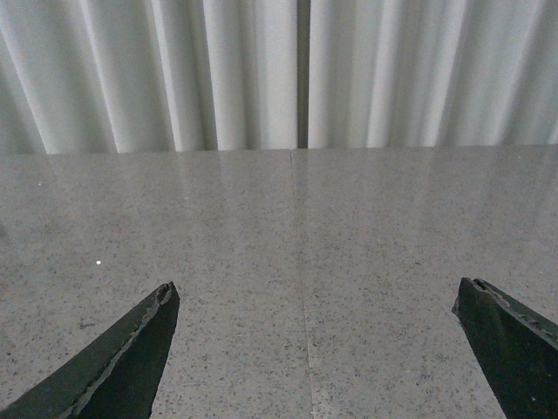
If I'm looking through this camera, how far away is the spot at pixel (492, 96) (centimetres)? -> roughly 66.5 cm
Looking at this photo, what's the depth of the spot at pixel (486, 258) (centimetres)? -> roughly 38.1 cm
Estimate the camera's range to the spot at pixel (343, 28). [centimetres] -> roughly 59.8 cm
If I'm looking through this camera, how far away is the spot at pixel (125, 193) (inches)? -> roughly 20.8 in
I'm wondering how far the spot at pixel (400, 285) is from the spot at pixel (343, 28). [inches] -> roughly 18.4 in
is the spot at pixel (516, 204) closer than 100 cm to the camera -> yes
